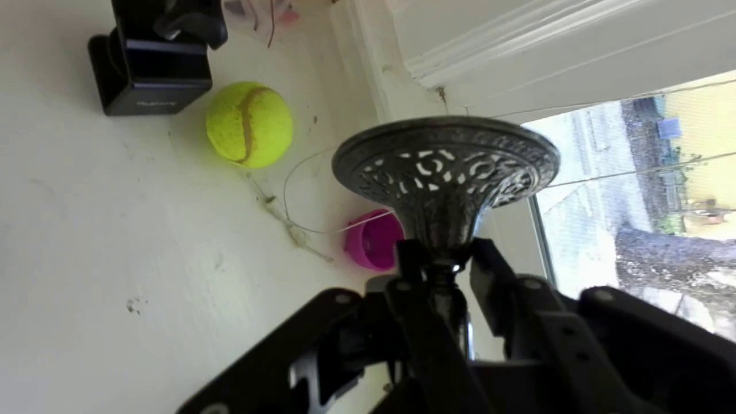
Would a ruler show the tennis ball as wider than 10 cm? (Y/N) N
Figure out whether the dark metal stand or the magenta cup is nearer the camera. The dark metal stand sits closer.
